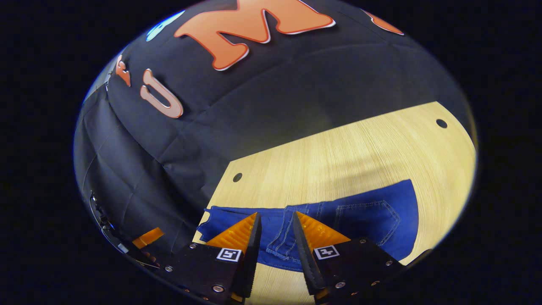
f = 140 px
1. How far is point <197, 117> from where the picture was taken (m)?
~0.49 m.
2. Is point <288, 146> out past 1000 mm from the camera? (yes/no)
No.
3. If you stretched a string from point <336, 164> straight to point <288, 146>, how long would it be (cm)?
~25 cm.
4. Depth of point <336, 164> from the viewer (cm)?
~39 cm.
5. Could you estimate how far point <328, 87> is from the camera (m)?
~0.33 m.
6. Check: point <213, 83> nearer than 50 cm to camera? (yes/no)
Yes.
